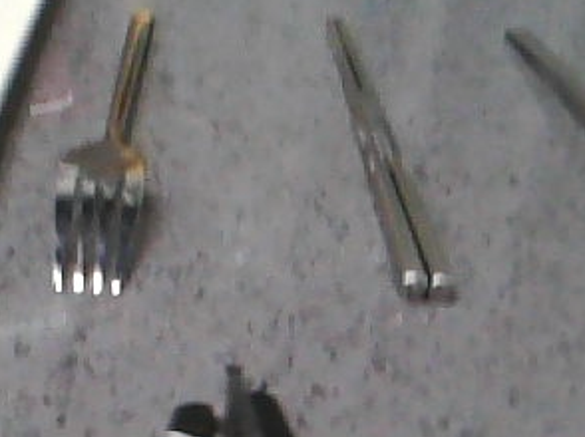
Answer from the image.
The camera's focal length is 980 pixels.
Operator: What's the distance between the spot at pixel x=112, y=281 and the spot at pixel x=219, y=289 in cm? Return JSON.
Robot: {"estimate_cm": 2.7}
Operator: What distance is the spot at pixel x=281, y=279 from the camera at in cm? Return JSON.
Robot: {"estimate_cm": 25.5}
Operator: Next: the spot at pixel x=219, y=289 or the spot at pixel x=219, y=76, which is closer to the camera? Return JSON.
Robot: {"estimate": "spot at pixel x=219, y=289"}
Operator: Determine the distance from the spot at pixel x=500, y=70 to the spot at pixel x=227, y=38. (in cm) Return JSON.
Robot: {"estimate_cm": 10.8}
